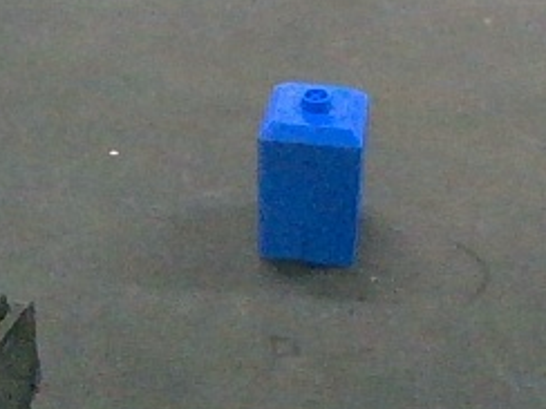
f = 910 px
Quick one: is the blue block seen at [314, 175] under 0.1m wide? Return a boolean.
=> true
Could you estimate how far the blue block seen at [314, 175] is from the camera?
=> It's 39.3cm away.
